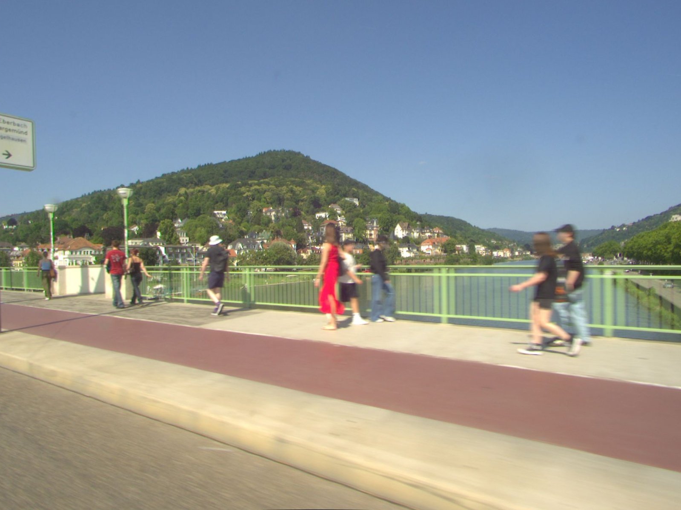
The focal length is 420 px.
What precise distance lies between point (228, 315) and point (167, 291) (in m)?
3.94

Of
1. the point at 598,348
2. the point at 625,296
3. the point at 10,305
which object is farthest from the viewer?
the point at 10,305

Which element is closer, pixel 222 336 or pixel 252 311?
pixel 222 336

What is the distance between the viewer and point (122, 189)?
43.2ft

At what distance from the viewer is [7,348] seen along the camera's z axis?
632 centimetres

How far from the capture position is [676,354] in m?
5.61

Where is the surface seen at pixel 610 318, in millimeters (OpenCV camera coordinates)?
(4058, 935, 6571)

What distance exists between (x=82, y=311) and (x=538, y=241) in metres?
10.6

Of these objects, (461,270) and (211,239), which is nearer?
(461,270)

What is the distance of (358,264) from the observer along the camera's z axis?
813cm

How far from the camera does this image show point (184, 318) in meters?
8.85

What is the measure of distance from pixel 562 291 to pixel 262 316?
5.91 m

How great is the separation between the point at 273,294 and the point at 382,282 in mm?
3267

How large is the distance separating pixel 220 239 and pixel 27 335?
161 inches

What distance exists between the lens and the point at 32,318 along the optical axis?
9340 mm

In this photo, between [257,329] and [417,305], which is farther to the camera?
[417,305]

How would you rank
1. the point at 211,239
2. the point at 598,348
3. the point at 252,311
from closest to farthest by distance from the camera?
the point at 598,348
the point at 211,239
the point at 252,311

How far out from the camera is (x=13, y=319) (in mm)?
9182

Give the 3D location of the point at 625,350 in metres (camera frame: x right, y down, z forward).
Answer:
(3.83, 1.24, 5.87)

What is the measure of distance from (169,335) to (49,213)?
12768mm

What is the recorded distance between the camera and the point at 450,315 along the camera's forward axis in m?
7.84

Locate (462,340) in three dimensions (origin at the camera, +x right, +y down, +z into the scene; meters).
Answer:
(1.88, 1.27, 6.61)

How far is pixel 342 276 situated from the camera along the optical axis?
771cm
